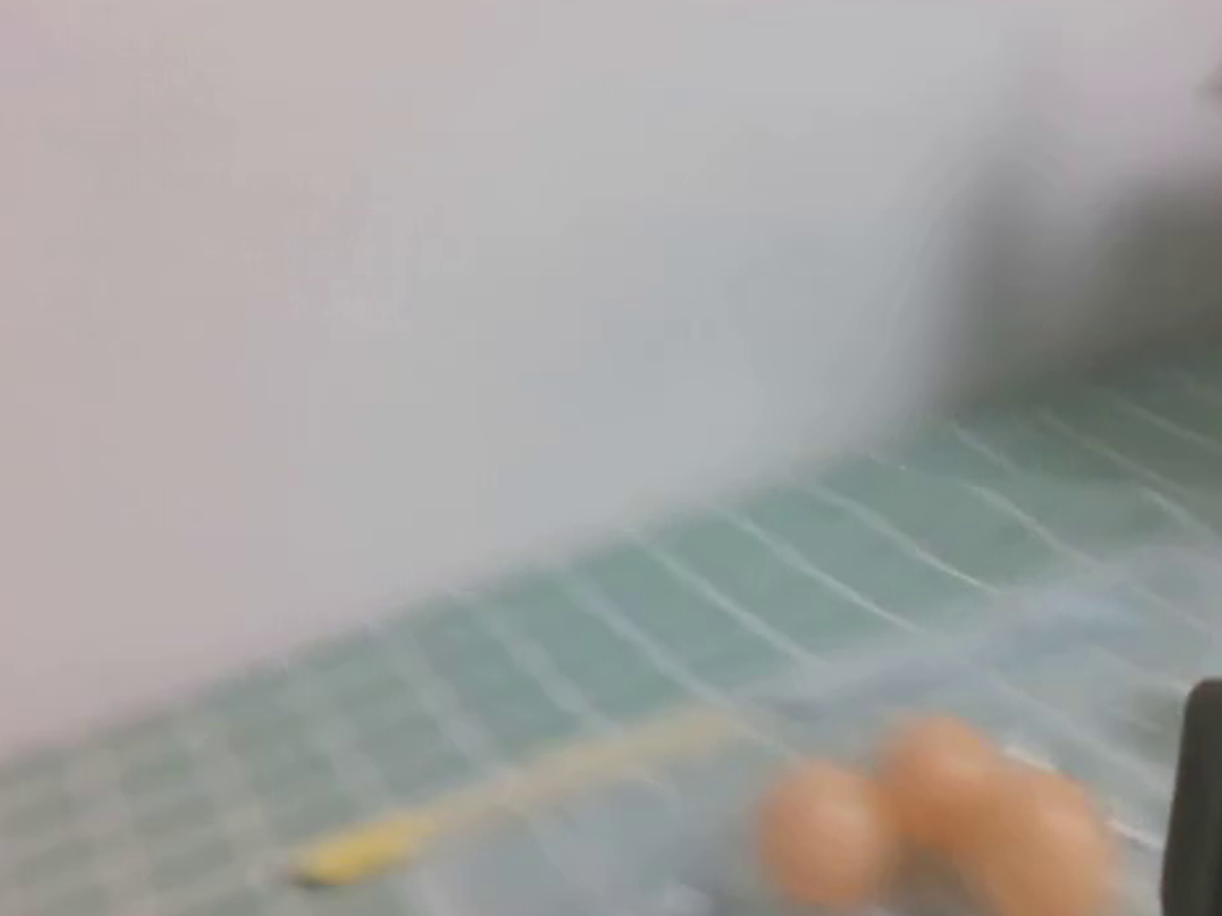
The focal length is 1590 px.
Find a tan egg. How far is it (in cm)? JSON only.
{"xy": [825, 823], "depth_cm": 48.7}
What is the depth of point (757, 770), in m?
0.570
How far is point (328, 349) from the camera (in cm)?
69.3
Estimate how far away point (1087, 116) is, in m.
0.832
